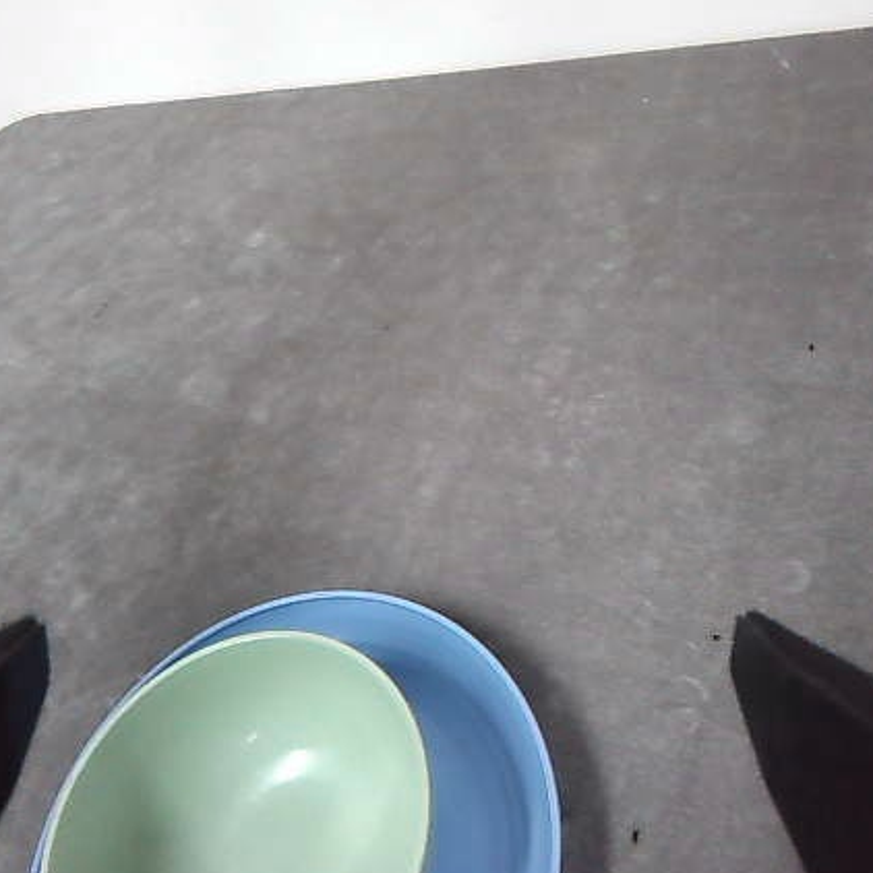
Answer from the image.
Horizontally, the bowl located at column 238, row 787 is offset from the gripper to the left.
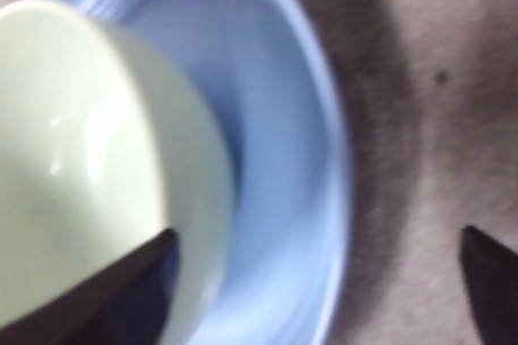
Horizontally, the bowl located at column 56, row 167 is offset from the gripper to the left.
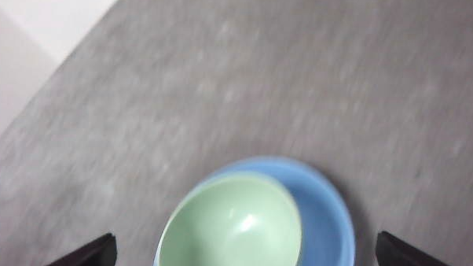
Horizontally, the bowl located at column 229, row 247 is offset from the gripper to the left.
